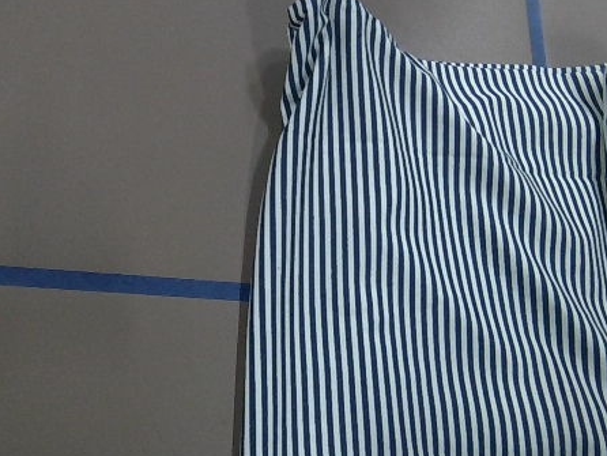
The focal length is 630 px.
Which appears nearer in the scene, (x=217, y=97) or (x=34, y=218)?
(x=34, y=218)

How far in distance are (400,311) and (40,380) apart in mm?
190

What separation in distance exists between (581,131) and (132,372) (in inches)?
12.11

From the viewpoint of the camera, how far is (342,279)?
1.133ft

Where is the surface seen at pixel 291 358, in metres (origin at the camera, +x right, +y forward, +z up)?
(-0.006, 0.330, -0.068)

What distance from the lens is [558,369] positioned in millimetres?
357

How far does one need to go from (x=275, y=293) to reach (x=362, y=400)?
0.234 feet

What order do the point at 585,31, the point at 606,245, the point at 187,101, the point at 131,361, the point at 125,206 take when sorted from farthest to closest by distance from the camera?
the point at 585,31, the point at 606,245, the point at 187,101, the point at 125,206, the point at 131,361

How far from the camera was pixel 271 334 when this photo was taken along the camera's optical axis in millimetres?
330

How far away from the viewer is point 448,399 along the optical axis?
0.340 m

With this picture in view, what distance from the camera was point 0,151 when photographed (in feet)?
1.084

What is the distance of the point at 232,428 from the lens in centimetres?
31.5

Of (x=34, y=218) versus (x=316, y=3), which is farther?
(x=316, y=3)

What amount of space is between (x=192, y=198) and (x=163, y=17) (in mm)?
116

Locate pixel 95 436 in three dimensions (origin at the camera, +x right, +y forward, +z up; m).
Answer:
(-0.101, 0.300, -0.101)

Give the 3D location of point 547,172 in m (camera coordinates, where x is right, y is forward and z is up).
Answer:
(0.150, 0.402, 0.034)

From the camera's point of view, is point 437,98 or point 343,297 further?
point 437,98

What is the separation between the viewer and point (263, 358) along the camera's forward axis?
32.7 cm

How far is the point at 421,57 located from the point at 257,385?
0.230 meters

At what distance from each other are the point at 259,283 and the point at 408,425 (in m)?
0.107

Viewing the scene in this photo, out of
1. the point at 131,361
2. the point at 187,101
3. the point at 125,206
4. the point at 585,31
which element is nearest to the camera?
the point at 131,361

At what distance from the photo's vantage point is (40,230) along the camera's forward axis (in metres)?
0.323

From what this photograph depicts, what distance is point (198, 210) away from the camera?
0.345 m
